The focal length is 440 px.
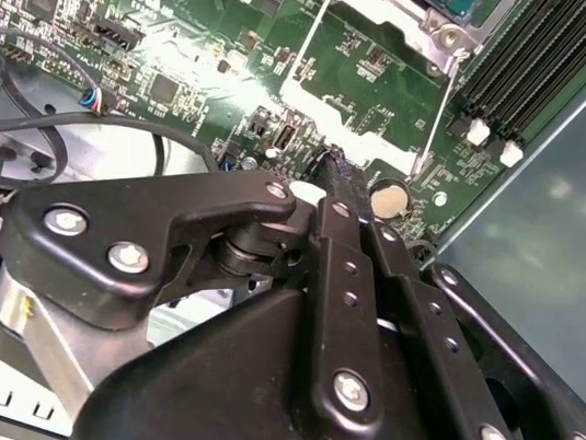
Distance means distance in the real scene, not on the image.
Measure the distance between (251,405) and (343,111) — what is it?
0.164 m

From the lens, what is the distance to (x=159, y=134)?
20.5 centimetres

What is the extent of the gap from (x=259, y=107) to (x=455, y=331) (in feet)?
0.476

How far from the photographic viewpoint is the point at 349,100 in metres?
0.201

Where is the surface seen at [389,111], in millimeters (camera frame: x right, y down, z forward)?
(46, -51, 203)

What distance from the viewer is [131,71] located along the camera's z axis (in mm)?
198

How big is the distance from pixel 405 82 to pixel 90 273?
168 millimetres

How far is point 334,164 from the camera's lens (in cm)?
16.3

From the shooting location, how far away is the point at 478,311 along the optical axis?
0.114m

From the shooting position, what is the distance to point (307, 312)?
0.084m

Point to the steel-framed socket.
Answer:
[392,7]

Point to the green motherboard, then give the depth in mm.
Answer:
(175, 56), 194 mm

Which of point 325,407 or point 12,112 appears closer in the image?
point 325,407

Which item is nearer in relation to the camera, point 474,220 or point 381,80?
point 381,80

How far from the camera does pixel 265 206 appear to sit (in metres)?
0.110

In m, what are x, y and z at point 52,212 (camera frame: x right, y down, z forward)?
(-0.040, -0.001, 0.073)

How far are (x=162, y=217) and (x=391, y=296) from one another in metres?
0.057

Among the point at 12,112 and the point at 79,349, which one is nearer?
the point at 79,349

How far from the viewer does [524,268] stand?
18.6cm
